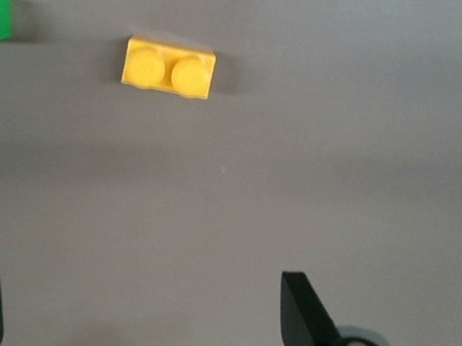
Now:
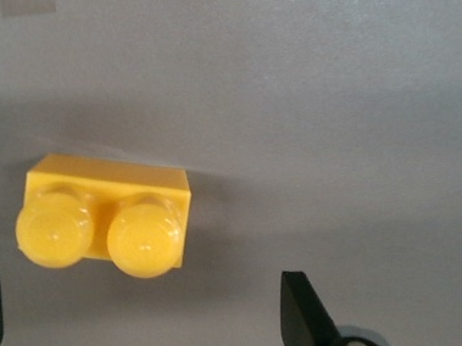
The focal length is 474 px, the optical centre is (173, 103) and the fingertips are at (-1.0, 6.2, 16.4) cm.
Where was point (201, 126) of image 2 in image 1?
[224, 24]
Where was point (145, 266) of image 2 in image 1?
[190, 90]
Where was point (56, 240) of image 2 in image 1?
[146, 73]
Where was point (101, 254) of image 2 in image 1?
[167, 84]
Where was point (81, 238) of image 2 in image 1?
[158, 73]
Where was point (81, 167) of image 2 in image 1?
[155, 42]
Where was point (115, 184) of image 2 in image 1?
[175, 50]
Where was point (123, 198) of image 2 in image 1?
[179, 57]
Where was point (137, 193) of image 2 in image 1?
[186, 55]
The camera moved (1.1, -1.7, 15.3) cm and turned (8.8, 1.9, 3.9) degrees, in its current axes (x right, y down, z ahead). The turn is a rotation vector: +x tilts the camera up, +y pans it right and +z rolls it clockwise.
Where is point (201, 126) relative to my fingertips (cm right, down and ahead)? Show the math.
Match in image 1: (224, 24)
Lens distortion: small
With the camera's turn undone = (224, 24) rotated by (-8.8, -1.9, -3.9) degrees = (205, 95)
Disparity in y = 95 - 126 = -31 px
Pixels from centre = 95 - 103 = -8 px
Depth = (focal length * move down - pixels from centre * move ahead) / disparity = (474 * (-1.7) - (-8) * 15.3) / (-31) = (-805.8 - (-122.4)) / (-31) = -683.4 / (-31) = 22.0 cm
Right of the camera = (x - centre x) * depth / focal length = (201 - 173) * 22.0 / 474 = 1.3 cm
Down from the camera = (y - centre y) * depth / focal length = (126 - 103) * 22.0 / 474 = 1.1 cm
Offset = (right, down, depth) - fingertips = (1.3, 1.1, 22.0) - (-1.0, 6.2, 16.4) = (2.3, -5.1, 5.6) cm
Between the fingers? no
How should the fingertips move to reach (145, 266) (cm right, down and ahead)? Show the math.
Match in image 1: (190, 90)
Lens distortion: small
With the camera's turn undone = (190, 90) rotated by (-8.8, -1.9, -3.9) degrees = (176, 162)
Disparity in y = 162 - 266 = -104 px
Pixels from centre = 162 - 103 = 59 px
Depth = (focal length * move down - pixels from centre * move ahead) / disparity = (474 * (-1.7) - 59 * 15.3) / (-104) = (-805.8 - 902.7) / (-104) = -1708.5 / (-104) = 16.4 cm
Right of the camera = (x - centre x) * depth / focal length = (145 - 173) * 16.4 / 474 = -1.0 cm
Down from the camera = (y - centre y) * depth / focal length = (266 - 103) * 16.4 / 474 = 5.6 cm
Offset = (right, down, depth) - fingertips = (-1.0, 5.6, 16.4) - (-1.0, 6.2, 16.4) = (0.0, -0.6, 0.0) cm
Between the fingers? yes
